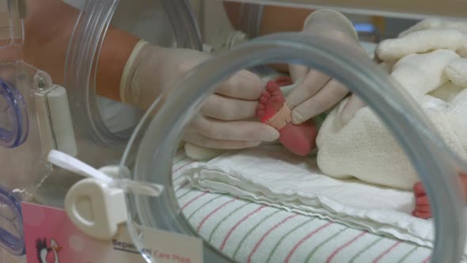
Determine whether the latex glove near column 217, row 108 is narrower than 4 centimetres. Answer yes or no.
No
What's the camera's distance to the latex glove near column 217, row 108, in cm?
Close to 79.6 centimetres.
